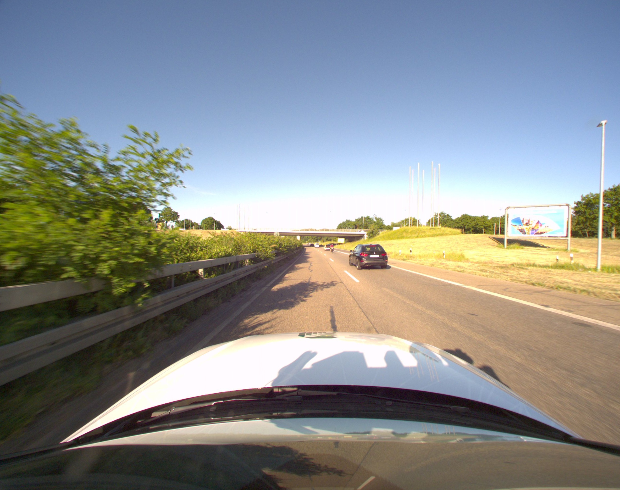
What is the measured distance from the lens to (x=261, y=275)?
1001 cm

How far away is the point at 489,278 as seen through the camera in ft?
32.4

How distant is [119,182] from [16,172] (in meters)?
0.93

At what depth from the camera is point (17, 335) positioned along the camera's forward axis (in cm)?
203

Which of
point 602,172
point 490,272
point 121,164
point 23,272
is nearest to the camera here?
point 23,272

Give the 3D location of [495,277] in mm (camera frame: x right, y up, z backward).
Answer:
(7865, -1462, -10079)

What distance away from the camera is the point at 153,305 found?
3405 mm

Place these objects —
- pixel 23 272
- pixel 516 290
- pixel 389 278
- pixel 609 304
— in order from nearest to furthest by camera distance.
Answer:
1. pixel 23 272
2. pixel 609 304
3. pixel 516 290
4. pixel 389 278

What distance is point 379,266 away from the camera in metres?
13.2

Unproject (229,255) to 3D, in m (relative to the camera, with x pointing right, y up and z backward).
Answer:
(-2.75, -0.39, -7.52)

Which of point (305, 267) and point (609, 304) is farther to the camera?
point (305, 267)

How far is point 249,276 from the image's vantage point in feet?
30.8

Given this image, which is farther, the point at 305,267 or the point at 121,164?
the point at 305,267

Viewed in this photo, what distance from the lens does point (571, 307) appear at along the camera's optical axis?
5403 mm

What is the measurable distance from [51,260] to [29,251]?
207 mm

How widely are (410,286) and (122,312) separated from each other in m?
7.95

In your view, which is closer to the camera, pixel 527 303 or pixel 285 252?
pixel 527 303

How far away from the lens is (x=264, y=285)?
879cm

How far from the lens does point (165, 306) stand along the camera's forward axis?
151 inches

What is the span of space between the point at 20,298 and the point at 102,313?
0.92m

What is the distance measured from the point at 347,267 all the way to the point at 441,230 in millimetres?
57054

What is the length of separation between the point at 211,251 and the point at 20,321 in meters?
4.89

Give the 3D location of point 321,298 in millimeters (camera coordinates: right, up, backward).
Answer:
(199, -1557, -6658)
